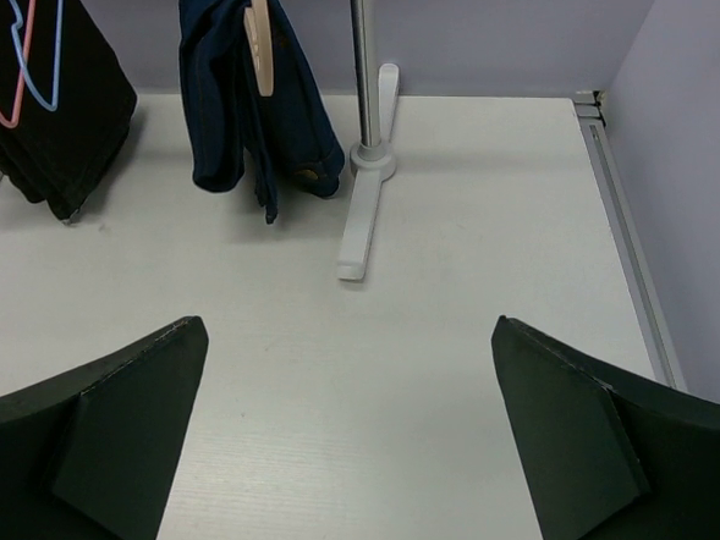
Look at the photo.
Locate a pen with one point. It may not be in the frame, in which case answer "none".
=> none
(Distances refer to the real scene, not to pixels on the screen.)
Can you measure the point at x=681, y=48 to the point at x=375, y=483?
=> 57.7 cm.
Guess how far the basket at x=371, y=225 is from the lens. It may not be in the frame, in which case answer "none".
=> none
